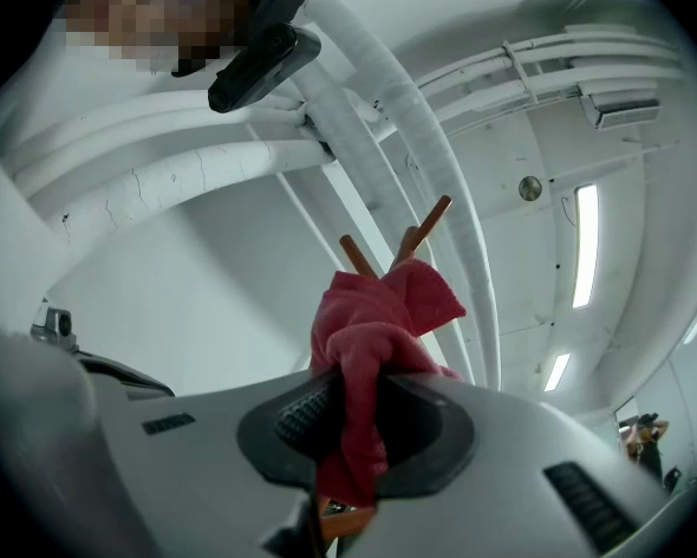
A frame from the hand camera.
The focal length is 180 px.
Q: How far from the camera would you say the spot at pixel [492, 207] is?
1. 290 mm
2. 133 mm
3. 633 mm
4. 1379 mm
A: 4
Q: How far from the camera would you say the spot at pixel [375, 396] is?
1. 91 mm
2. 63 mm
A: 1
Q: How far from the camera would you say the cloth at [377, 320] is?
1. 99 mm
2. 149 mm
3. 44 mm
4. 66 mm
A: 1
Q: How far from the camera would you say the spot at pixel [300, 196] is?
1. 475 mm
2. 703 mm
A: 2
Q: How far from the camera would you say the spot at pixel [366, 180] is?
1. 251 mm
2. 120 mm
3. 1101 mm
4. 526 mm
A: 4
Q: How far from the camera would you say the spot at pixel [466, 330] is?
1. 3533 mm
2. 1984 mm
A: 2
